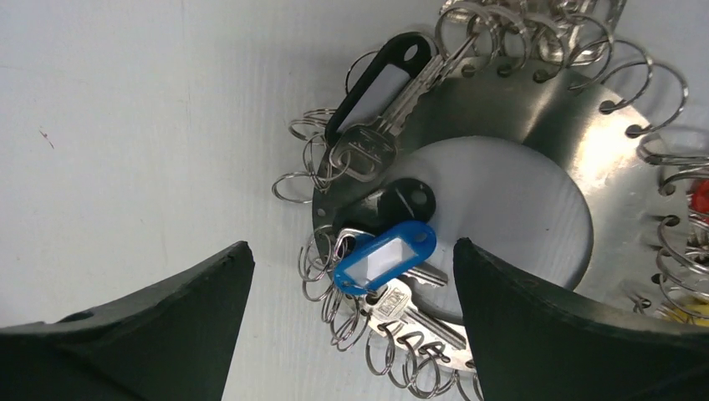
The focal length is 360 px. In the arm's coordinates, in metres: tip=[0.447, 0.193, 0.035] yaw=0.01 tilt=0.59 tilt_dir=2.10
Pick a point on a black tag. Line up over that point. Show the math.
Black tag: pixel (380, 75)
Where the gripper would land: (357, 239)
Offset right in the image ≈ 0.010 m
Offset up in the image ≈ 0.067 m
Image right, in the arm's axes = (cos(yaw), sin(yaw)) = (cos(0.01), sin(0.01)) = (1.000, 0.010)
Image up, in the arm's axes = (-sin(yaw), cos(yaw)) = (-0.010, 1.000)
Move = offset right × image right + offset up × image up = 0.010 × (1.000, 0.010) + 0.067 × (-0.010, 1.000) = (0.009, 0.067) m
New position = tip + move = (0.447, 0.193) + (0.009, 0.067) = (0.456, 0.260) m
Distance to move = √(0.009² + 0.067²) = 0.068 m
Already lined up (within 0.02 m)? 0.068 ≥ 0.02, so no
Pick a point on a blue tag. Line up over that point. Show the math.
Blue tag: pixel (385, 255)
Where the gripper would land: (357, 239)
Offset right in the image ≈ 0.013 m
Offset up in the image ≈ -0.003 m
Image right, in the arm's axes = (cos(yaw), sin(yaw)) = (cos(0.01), sin(0.01)) = (1.000, 0.010)
Image up, in the arm's axes = (-sin(yaw), cos(yaw)) = (-0.010, 1.000)
Move = offset right × image right + offset up × image up = 0.013 × (1.000, 0.010) + (-0.003) × (-0.010, 1.000) = (0.013, -0.003) m
New position = tip + move = (0.447, 0.193) + (0.013, -0.003) = (0.460, 0.190) m
Distance to move = √(0.013² + (-0.003)²) = 0.013 m
Already lined up (within 0.02 m)? 0.013 < 0.02, so yes
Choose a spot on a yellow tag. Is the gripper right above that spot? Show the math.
Yellow tag: pixel (686, 310)
Where the gripper would land: (357, 239)
Offset right in the image ≈ 0.125 m
Offset up in the image ≈ -0.014 m
Image right, in the arm's axes = (cos(yaw), sin(yaw)) = (cos(0.01), sin(0.01)) = (1.000, 0.010)
Image up, in the arm's axes = (-sin(yaw), cos(yaw)) = (-0.010, 1.000)
Move = offset right × image right + offset up × image up = 0.125 × (1.000, 0.010) + (-0.014) × (-0.010, 1.000) = (0.125, -0.013) m
New position = tip + move = (0.447, 0.193) + (0.125, -0.013) = (0.572, 0.180) m
Distance to move = √(0.125² + (-0.013)²) = 0.126 m
Lined up (within 0.02 m)? 0.126 ≥ 0.02, so no
